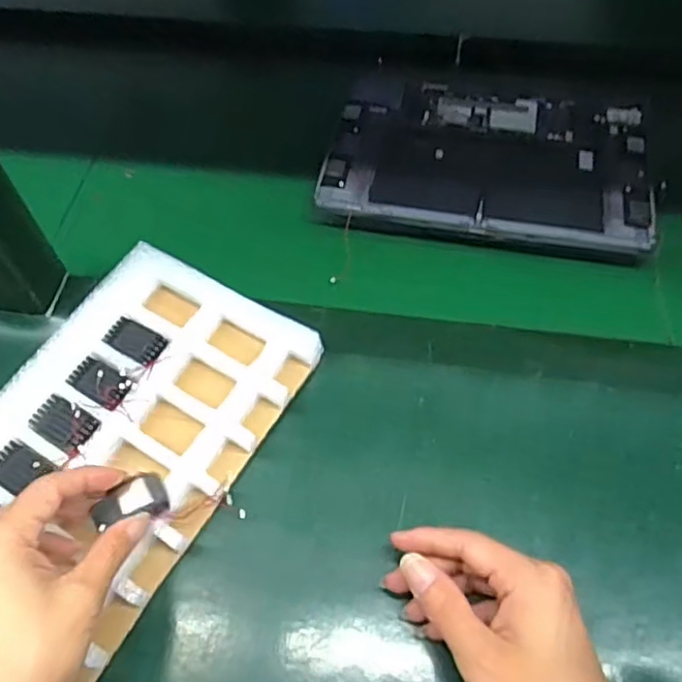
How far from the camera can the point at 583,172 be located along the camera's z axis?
1.622 feet

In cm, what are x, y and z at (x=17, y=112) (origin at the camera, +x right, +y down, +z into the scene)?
(-34.4, -24.3, 66.2)

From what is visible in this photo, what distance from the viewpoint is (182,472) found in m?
0.371

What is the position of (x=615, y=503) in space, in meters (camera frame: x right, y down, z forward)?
(0.166, 0.098, 0.377)

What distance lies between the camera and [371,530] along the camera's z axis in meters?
0.371

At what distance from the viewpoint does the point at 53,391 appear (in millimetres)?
401

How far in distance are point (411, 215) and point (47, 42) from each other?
0.448m

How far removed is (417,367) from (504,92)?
0.285 m

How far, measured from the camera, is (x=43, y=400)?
1.306ft

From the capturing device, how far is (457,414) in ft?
1.332

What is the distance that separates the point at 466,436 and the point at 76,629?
24.1 cm

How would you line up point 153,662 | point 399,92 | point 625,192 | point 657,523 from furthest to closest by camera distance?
point 399,92, point 625,192, point 657,523, point 153,662

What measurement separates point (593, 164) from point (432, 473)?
28.8cm

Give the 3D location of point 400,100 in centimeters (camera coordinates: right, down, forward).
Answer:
(5.2, -20.9, 54.4)

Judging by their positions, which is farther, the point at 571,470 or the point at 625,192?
the point at 625,192

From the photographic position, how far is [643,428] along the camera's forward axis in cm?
39.8

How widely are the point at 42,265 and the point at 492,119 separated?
374 mm

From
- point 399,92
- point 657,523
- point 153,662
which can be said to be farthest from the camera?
point 399,92

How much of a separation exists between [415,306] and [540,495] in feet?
0.568

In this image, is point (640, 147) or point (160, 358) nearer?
point (160, 358)

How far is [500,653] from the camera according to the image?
0.277 m

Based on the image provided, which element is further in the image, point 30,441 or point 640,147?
point 640,147

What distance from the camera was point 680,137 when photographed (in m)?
0.871
